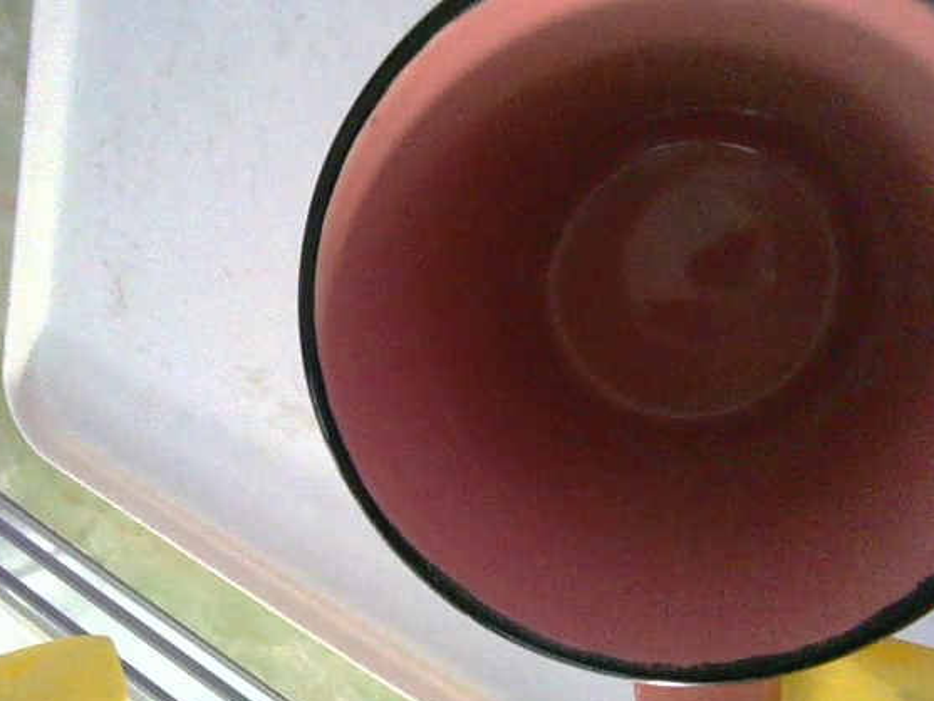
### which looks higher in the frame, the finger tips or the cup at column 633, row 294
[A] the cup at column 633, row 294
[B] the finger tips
[A]

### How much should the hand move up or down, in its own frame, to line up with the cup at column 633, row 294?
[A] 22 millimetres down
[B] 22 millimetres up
[B]

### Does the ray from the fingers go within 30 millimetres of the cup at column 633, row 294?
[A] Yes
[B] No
[B]

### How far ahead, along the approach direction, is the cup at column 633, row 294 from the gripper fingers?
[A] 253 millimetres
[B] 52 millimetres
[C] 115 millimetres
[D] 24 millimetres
[C]

